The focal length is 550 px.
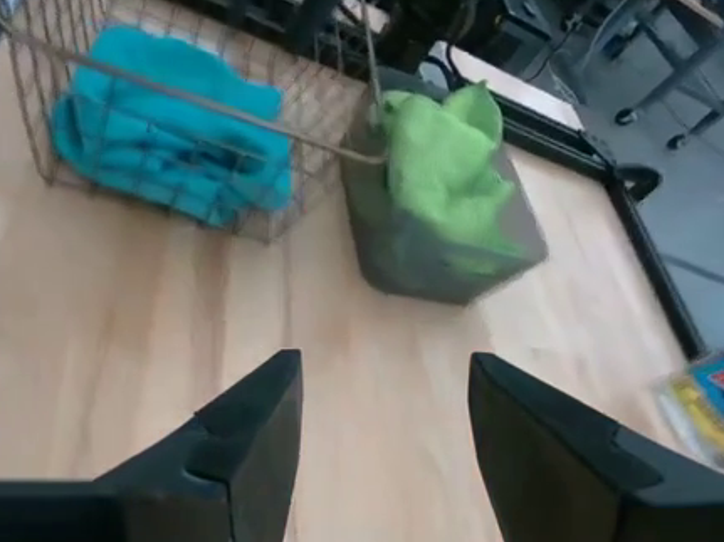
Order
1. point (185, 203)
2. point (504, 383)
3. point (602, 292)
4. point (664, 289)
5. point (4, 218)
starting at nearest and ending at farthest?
1. point (504, 383)
2. point (4, 218)
3. point (185, 203)
4. point (602, 292)
5. point (664, 289)

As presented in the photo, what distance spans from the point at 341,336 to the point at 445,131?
189 millimetres

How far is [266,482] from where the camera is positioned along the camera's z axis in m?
0.072

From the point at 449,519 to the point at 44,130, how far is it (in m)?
0.380

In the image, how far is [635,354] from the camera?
22.96 inches

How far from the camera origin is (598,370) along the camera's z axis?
53.6 centimetres

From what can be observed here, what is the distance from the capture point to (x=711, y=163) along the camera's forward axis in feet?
12.968

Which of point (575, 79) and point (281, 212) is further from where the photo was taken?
point (575, 79)

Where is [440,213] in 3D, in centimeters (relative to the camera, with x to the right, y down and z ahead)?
(6.0, -4.4, 42.0)

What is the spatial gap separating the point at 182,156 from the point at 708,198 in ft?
12.964

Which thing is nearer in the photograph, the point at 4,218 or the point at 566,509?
the point at 566,509

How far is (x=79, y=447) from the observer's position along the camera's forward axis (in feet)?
0.891

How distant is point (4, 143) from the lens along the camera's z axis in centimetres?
34.4

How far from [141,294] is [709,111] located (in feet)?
14.715

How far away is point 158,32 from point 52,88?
136mm

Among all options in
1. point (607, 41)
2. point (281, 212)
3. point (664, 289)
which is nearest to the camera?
point (281, 212)

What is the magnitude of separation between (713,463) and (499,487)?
54.2 cm

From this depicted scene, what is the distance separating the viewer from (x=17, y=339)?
0.284 m

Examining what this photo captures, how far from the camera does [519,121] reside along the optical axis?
0.743 m

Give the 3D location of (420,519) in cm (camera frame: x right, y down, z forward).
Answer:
(3.7, 16.0, 35.0)

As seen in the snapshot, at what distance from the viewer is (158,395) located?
1.007 ft

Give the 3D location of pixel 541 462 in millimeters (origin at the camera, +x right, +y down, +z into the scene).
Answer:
(25, 27, 76)
